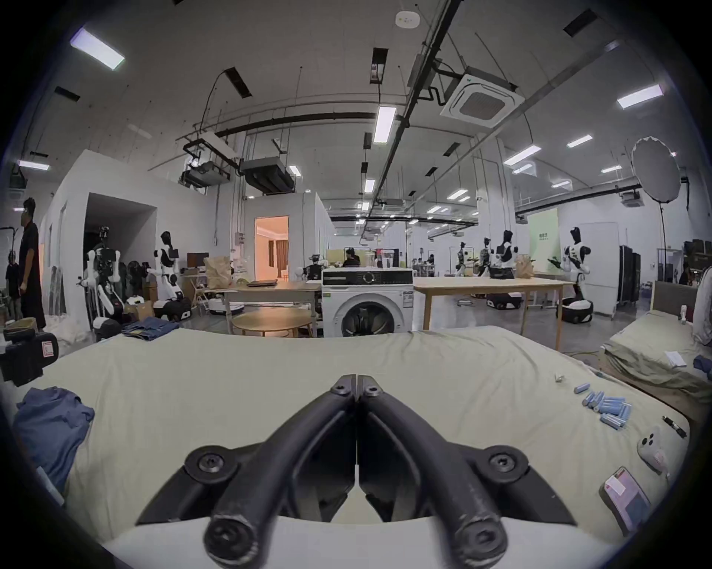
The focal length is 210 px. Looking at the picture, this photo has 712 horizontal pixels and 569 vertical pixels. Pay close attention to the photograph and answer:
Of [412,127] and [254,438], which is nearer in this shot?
[254,438]

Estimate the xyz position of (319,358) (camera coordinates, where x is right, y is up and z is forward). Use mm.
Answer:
(-125, -252, 681)

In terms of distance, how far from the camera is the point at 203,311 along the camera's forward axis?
11.520ft

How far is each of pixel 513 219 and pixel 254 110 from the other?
7808mm

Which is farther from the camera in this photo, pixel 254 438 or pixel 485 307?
pixel 485 307

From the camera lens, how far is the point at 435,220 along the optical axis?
24.674ft

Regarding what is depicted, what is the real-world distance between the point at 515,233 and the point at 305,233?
6.594 meters

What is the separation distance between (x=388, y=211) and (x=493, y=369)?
849.4 centimetres

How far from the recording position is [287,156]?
6615 millimetres

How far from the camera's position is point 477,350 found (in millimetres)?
656

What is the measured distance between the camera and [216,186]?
5008 millimetres

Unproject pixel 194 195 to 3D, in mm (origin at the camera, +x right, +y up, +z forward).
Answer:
(-4449, 2458, 4381)

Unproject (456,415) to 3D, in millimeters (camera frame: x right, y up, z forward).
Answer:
(212, -276, 357)

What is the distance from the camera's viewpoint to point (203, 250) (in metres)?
4.870

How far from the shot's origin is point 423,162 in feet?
25.201

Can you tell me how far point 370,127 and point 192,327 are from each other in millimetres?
7010

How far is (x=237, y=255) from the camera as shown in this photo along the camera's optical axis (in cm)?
562.7

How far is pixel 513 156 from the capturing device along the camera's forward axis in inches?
134.99

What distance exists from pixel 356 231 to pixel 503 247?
5665 mm

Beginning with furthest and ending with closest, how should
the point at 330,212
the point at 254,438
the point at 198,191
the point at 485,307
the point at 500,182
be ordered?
1. the point at 330,212
2. the point at 500,182
3. the point at 198,191
4. the point at 485,307
5. the point at 254,438

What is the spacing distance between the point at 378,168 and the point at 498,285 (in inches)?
340.08

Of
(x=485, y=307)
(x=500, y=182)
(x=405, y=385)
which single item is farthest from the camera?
(x=500, y=182)

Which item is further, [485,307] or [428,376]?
[485,307]
